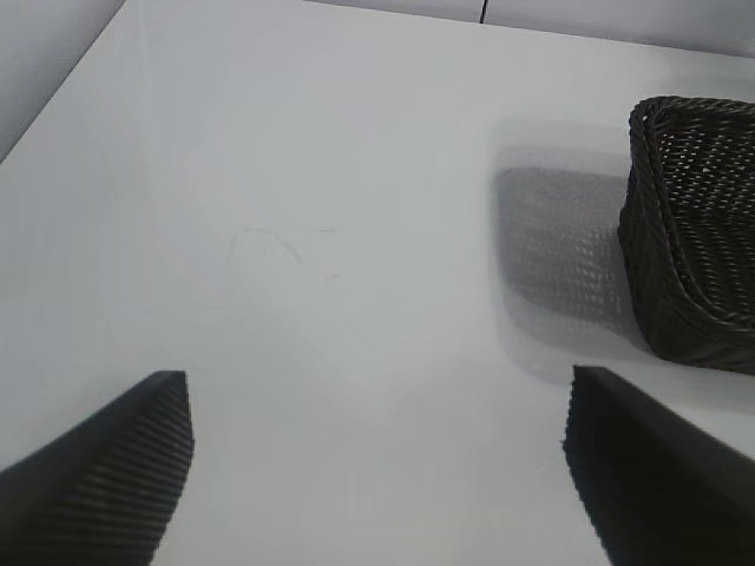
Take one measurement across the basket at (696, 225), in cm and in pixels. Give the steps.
Actual size ≈ 19.5 cm
Edge pixels: (685, 98), (685, 364)
Size in pixels = 364 - 98 = 266 px
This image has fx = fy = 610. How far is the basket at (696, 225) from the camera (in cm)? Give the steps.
Distance from the camera = focal length × actual size / size in pixels = 610 × 19.5 / 266 = 44.7 cm
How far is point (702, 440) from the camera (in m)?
0.09
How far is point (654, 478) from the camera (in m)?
0.09
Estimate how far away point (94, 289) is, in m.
0.40
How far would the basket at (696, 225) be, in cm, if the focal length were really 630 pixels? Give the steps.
Distance from the camera = focal length × actual size / size in pixels = 630 × 19.5 / 266 = 46.2 cm
